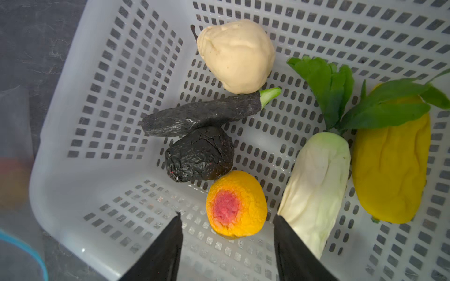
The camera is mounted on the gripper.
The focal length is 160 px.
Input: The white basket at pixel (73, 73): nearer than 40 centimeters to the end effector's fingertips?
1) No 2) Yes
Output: 2)
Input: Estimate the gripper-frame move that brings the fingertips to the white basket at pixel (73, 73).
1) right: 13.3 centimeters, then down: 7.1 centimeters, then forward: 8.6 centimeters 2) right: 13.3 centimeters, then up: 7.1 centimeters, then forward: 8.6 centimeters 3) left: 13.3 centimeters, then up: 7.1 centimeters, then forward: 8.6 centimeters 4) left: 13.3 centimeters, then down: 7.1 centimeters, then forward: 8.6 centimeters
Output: 3)
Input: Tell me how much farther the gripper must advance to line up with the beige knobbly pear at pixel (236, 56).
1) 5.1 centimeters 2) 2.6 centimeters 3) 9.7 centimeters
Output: 3)
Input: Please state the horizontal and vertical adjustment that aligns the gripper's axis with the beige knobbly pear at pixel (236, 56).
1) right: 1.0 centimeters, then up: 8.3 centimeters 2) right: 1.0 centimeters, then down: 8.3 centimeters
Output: 1)
